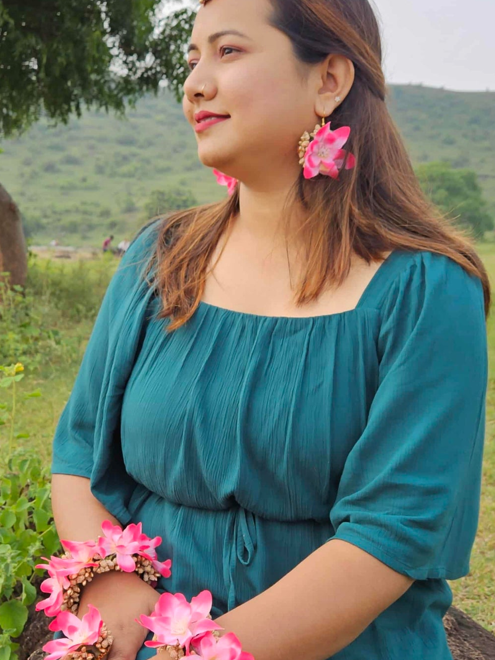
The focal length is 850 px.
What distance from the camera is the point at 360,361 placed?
5.30 feet

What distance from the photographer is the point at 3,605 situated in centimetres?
253

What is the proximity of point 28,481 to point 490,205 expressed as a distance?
50098 mm

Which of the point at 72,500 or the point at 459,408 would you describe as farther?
the point at 72,500

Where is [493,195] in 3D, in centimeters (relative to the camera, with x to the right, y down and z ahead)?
(1550, -844, 5345)

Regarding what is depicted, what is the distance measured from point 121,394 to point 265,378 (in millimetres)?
366

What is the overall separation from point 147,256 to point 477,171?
60.5m

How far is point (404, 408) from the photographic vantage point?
152 centimetres

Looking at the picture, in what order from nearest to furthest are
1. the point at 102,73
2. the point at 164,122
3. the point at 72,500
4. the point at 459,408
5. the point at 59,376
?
the point at 459,408, the point at 72,500, the point at 59,376, the point at 102,73, the point at 164,122

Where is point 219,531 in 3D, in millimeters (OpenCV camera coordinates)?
(-53, 391, 1644)

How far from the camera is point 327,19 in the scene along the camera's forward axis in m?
1.74

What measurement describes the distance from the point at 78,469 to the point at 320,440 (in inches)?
24.1

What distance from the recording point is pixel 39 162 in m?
56.1

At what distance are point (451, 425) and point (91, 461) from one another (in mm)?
816

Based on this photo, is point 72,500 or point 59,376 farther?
point 59,376

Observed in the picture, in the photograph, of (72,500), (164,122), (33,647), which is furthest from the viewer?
(164,122)

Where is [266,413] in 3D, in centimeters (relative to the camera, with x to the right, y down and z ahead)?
(4, 16, 160)

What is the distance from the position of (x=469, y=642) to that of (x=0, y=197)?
9066 mm

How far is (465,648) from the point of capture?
2.31 m

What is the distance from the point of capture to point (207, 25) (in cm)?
178

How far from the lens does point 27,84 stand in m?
10.3

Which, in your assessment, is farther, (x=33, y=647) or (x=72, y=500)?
(x=33, y=647)

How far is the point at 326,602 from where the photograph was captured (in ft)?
4.71
